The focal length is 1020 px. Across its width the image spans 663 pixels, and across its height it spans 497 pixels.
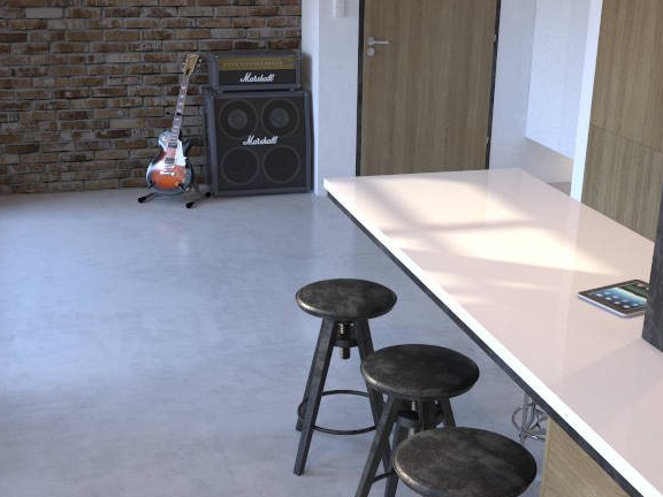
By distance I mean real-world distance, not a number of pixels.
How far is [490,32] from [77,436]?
4433 millimetres

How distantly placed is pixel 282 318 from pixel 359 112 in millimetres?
2441

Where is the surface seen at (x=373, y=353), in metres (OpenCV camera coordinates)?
(0.13, 0.32, 3.08)

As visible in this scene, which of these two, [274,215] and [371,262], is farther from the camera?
[274,215]

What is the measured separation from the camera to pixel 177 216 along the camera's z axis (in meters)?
6.63

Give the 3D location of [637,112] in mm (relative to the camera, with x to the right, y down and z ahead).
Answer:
(1494, -664, 5017)

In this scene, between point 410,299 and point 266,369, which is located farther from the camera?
point 410,299

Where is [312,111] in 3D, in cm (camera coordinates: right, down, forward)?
(-13, -94, 711)

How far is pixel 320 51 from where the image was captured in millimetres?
6848

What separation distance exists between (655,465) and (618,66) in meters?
3.60

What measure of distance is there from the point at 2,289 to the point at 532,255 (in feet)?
10.6

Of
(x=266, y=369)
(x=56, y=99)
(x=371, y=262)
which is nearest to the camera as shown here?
(x=266, y=369)

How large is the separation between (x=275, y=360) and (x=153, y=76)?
10.4 feet

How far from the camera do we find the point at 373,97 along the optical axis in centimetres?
703

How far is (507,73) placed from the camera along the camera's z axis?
7.25 m

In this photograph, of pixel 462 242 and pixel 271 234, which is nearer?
pixel 462 242

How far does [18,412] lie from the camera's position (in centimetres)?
403

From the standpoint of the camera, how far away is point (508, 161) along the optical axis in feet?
24.5

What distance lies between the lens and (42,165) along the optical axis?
7042mm

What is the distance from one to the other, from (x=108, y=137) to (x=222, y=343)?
287 cm

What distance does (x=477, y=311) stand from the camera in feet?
8.75

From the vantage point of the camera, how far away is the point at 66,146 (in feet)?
23.1

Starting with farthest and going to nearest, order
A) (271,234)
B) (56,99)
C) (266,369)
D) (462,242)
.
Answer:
(56,99) → (271,234) → (266,369) → (462,242)
